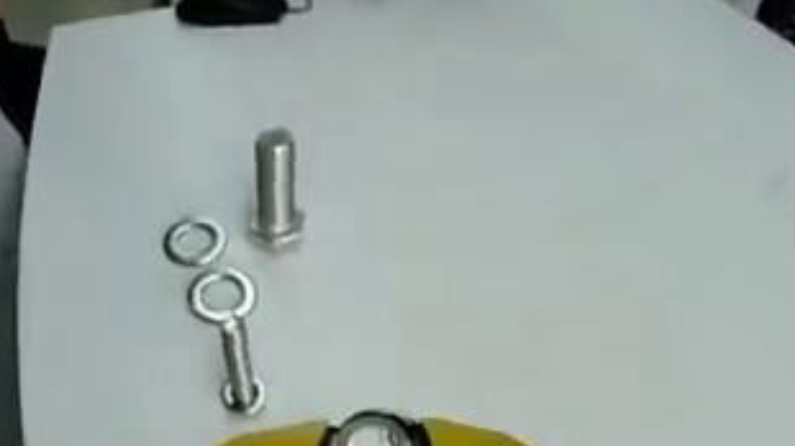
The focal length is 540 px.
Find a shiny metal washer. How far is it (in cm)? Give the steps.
Location: (214, 278)
Edges: (188, 296), (255, 296)
Size in the image = 255 - 188 = 67 px
Actual size ≈ 3.5 cm
Distance from the camera = focal length × actual size / size in the image = 540 × 3.5 / 67 = 28.2 cm
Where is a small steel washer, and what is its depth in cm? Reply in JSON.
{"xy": [185, 226], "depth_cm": 29.9}
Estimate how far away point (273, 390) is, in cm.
23.0
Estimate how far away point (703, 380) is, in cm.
24.5
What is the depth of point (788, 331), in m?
0.270
